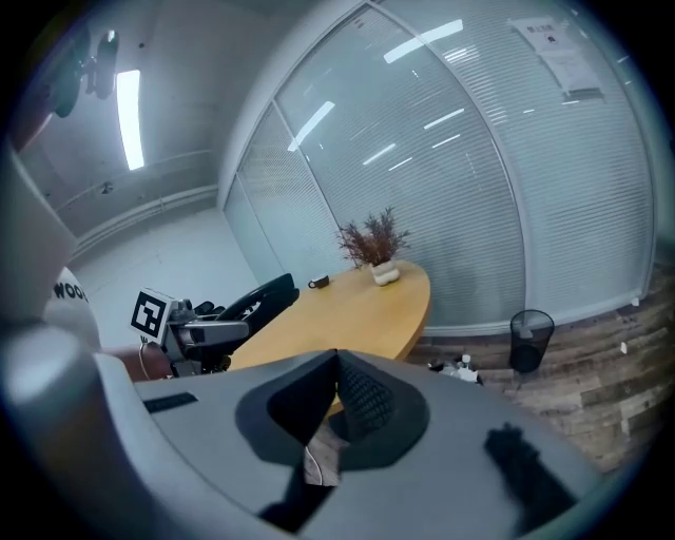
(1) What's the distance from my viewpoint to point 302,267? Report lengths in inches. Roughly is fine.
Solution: About 67 in
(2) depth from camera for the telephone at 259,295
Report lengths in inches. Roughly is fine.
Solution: About 9 in
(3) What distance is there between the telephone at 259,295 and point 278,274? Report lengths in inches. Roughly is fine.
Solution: About 77 in
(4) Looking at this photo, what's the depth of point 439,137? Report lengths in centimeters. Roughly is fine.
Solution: About 58 cm
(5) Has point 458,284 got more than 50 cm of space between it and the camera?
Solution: Yep
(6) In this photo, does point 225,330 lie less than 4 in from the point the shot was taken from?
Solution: Nope
